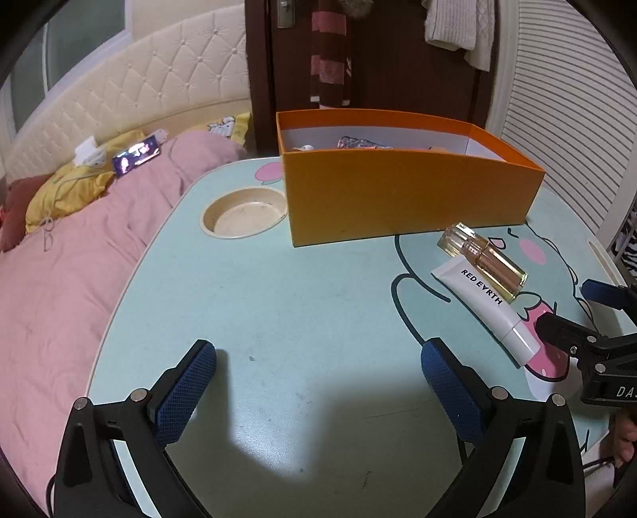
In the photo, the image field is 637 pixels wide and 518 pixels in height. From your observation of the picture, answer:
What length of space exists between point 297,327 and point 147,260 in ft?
0.448

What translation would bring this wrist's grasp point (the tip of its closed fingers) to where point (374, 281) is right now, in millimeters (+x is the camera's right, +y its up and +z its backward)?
(34, 28, -14)

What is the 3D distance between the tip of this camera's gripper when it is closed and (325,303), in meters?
0.017

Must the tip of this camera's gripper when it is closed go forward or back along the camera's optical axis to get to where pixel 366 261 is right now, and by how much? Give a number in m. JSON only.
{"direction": "forward", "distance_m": 0.025}

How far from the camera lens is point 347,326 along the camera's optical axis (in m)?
0.123

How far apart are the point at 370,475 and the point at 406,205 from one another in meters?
0.155

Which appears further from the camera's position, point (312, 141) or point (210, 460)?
point (312, 141)

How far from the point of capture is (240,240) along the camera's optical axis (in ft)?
0.569

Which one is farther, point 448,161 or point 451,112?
point 451,112

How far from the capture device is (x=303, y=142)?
0.717 ft

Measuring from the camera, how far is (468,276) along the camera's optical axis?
0.418 ft

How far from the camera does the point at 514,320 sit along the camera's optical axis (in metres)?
0.099

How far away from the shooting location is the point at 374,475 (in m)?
0.072

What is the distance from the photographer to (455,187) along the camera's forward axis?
0.476 ft

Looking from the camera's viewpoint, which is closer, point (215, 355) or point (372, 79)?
point (215, 355)

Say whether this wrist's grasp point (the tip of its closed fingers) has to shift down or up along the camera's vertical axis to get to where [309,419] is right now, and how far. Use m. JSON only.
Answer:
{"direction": "down", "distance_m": 0.029}

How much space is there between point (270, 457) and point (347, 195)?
0.464 ft

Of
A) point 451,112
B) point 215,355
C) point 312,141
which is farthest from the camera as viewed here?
point 451,112

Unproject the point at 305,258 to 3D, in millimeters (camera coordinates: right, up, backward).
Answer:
(-8, 7, -158)

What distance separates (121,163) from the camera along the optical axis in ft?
1.635

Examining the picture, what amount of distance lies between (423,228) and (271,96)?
676 millimetres

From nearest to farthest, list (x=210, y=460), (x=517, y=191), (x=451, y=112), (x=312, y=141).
(x=210, y=460), (x=517, y=191), (x=312, y=141), (x=451, y=112)

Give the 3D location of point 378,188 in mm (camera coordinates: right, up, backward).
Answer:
(37, 49, -139)

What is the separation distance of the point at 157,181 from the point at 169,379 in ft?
1.651

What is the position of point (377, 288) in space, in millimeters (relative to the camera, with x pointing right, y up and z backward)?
(35, -10, -140)

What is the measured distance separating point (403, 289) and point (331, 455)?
9.9cm

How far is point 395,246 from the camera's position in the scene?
0.166m
